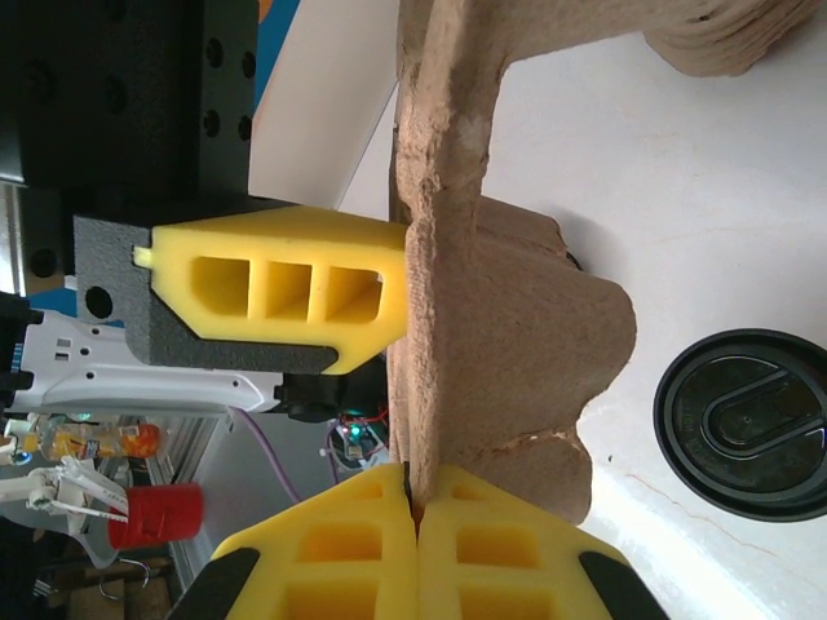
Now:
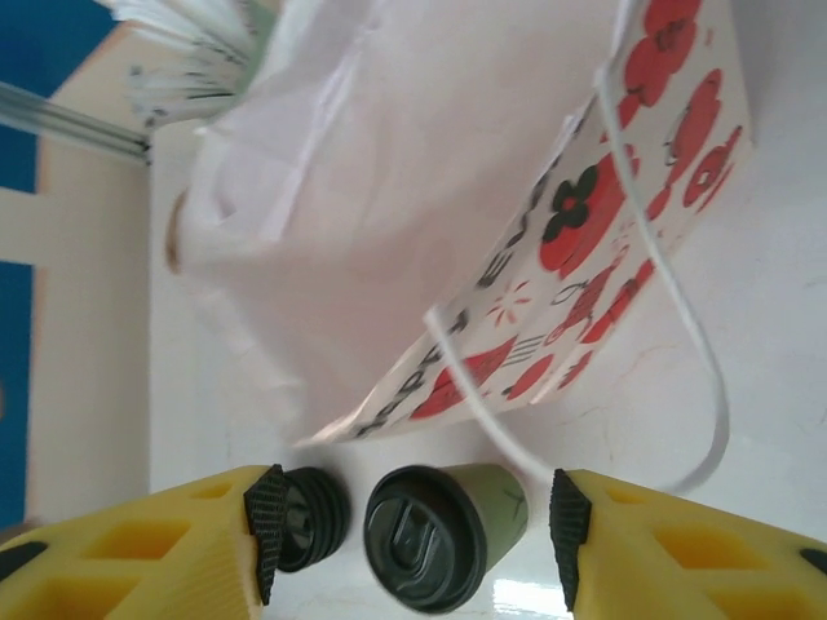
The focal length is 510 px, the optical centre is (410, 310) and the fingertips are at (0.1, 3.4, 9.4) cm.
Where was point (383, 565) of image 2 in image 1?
[686, 419]
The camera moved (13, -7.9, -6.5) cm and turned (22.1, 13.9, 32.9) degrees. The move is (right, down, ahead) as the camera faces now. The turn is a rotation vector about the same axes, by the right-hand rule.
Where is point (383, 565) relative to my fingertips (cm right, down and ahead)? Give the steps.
Match in image 1: (686, 419)
Lens distortion: small
With the camera's turn undone = (686, 419) rotated by (-22.1, -13.9, -32.9) degrees = (634, 473)
Shift in x = 634 - 383 = 251 px
Pixels from centre = 634 - 410 = 224 px
Depth = (focal length * move right - pixels from centre * move ahead) / shift = (510 * 13 - 224 * (-6.5)) / 251 = (6630 - (-1456)) / 251 = 8086 / 251 = 32.2 cm
Right of the camera ≈ -1.8 cm
Down from the camera ≈ 16.3 cm
From the fingertips = (right, down, depth) - fingertips = (-1.8, 16.3, 32.2) - (0.1, 3.4, 9.4) = (-1.9, 12.9, 22.8) cm
Between the fingers? no
